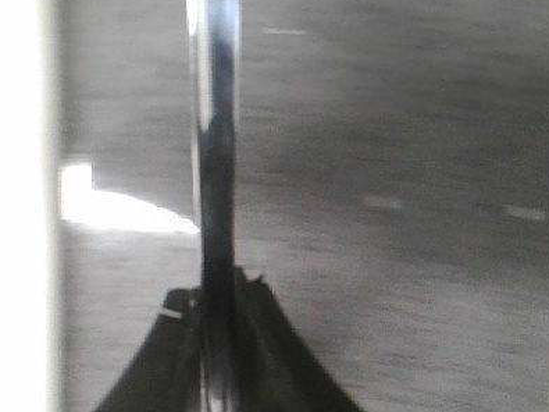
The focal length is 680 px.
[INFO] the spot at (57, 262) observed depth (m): 0.197
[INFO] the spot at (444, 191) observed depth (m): 0.200
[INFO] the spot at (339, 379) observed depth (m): 0.212
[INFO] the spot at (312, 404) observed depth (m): 0.080
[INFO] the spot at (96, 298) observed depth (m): 0.202
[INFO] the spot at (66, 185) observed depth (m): 0.193
